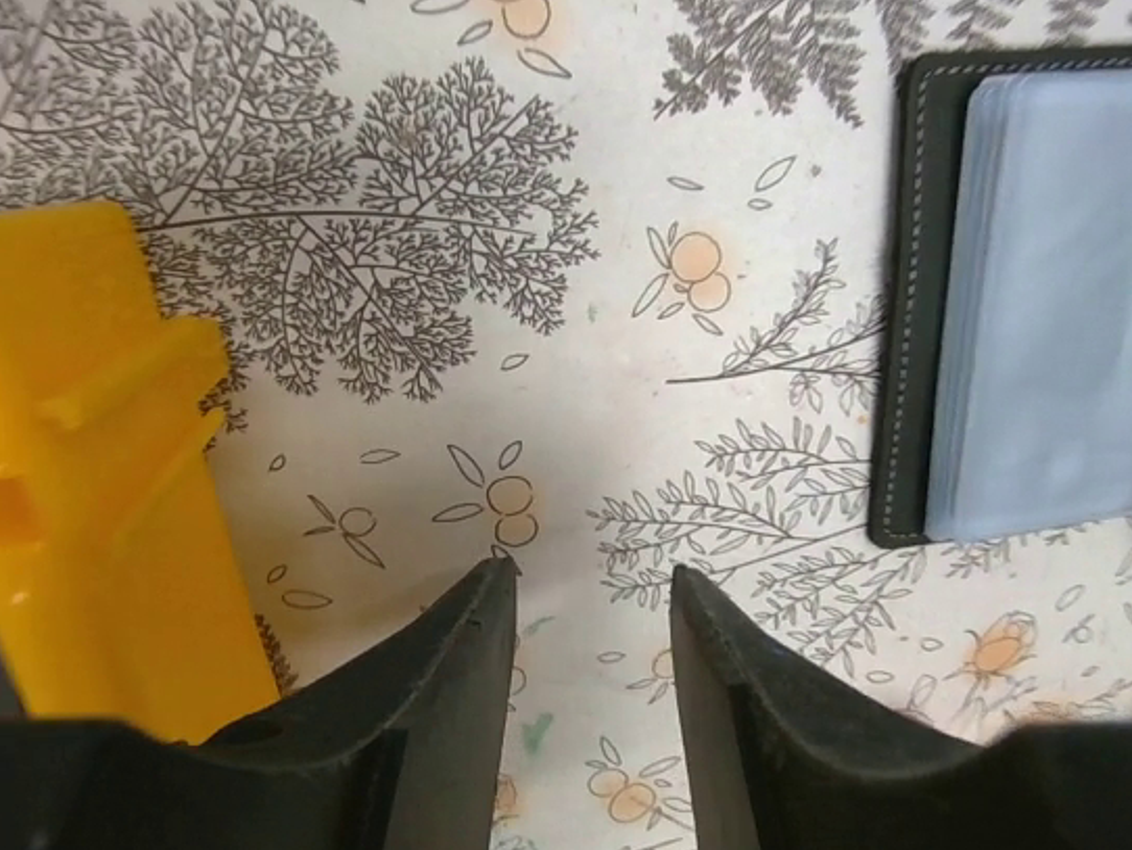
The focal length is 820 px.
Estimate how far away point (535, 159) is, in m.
0.149
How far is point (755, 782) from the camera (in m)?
0.077
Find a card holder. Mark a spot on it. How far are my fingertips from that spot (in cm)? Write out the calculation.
Where the fingertips would meet: pixel (590, 585), depth ~ 14.9 cm
Card holder: pixel (1087, 316), depth ~ 16.9 cm
Ahead = object depth - fingertip depth = 16.9 - 14.9 = 2.0 cm
Right of the fingertips ~ 10.3 cm
Down from the fingertips ~ -5.3 cm
Distance = sqrt(ahead**2 + right**2 + down**2) = sqrt(2.0**2 + 10.3**2 + (-5.3)**2) = 11.8 cm
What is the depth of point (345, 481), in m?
0.164
